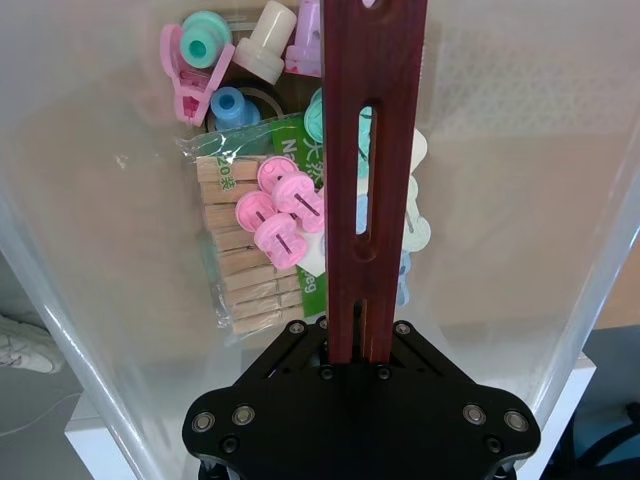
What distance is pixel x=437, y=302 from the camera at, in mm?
354 millimetres
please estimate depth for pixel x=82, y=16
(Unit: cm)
20.2 centimetres
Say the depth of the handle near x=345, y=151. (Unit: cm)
9.4 centimetres
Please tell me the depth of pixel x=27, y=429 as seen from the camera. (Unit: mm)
1141 millimetres
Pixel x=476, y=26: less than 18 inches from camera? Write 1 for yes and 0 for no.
1
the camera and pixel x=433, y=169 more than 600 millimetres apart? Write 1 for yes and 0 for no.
0
